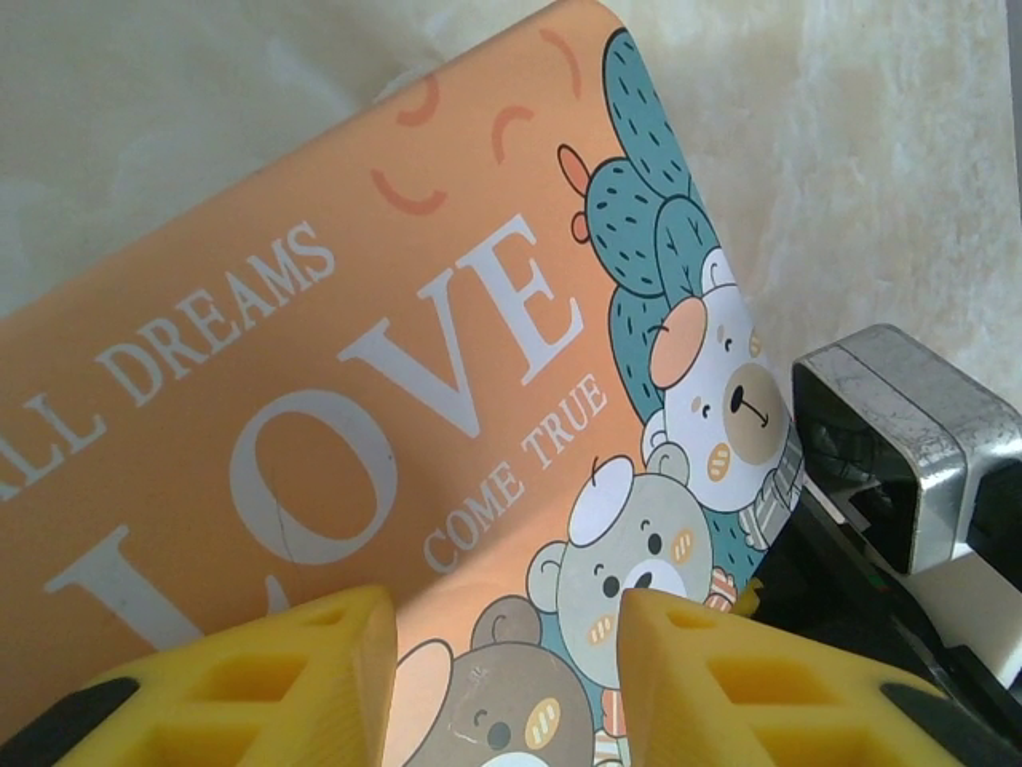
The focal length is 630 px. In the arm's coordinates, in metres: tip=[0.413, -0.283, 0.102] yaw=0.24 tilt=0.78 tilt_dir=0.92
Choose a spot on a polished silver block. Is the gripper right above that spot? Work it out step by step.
Polished silver block: pixel (895, 432)
Spot straight below the gripper: (468, 600)
Gap right in the image ~ 0.077 m
Gap up in the image ~ 0.025 m
Image right, in the arm's axes = (cos(yaw), sin(yaw)) = (cos(0.24), sin(0.24)) = (0.971, 0.238)
Image up, in the arm's axes = (-sin(yaw), cos(yaw)) = (-0.238, 0.971)
Move = gap right * image right + gap up * image up = 0.077 * (0.971, 0.238) + 0.025 * (-0.238, 0.971) = (0.069, 0.043) m
New position = tip + move = (0.413, -0.283) + (0.069, 0.043) = (0.482, -0.240) m
Distance to move = sqrt(0.069**2 + 0.043**2) = 0.081 m
Lined up (within 0.02 m)? 0.081 >= 0.02, so no
